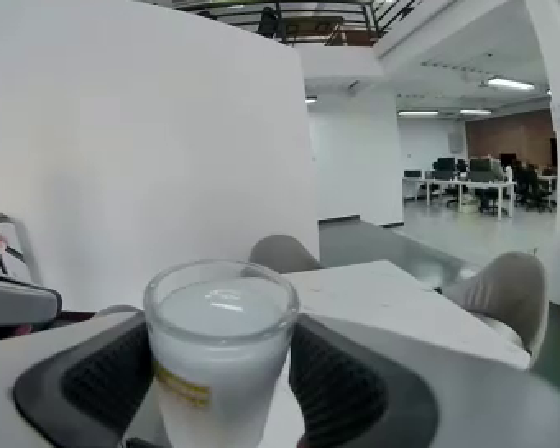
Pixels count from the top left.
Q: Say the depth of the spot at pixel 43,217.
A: about 141.4 cm
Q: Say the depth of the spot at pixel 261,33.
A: about 317.6 cm
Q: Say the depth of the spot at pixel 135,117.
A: about 146.4 cm
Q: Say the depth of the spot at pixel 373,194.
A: about 504.5 cm
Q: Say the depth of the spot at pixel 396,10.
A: about 304.0 cm
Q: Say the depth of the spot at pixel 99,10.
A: about 121.7 cm
